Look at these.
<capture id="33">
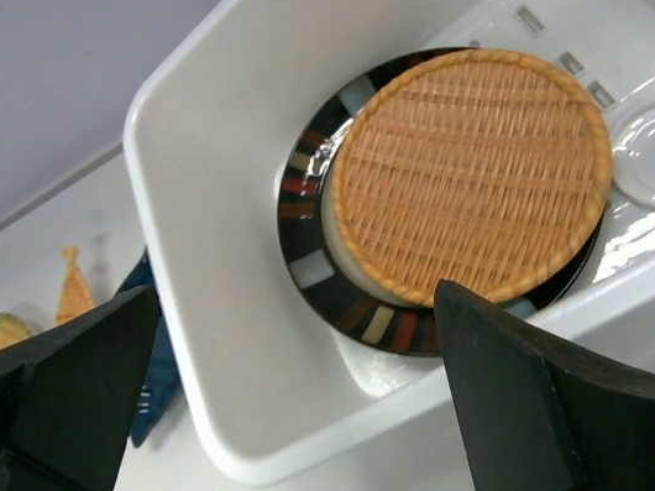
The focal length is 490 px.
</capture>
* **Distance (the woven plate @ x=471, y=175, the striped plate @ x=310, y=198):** 0.12 m
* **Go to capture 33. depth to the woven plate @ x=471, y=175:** 0.32 m
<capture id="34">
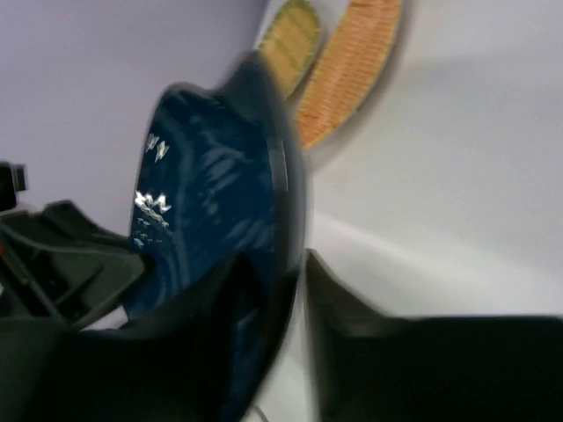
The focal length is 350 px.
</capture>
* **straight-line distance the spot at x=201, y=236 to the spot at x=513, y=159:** 0.23 m
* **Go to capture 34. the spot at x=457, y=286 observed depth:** 0.26 m
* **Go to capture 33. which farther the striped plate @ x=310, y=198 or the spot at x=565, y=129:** The striped plate @ x=310, y=198
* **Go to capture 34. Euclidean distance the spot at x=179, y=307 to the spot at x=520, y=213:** 0.25 m
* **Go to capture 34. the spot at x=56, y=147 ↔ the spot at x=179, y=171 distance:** 0.54 m
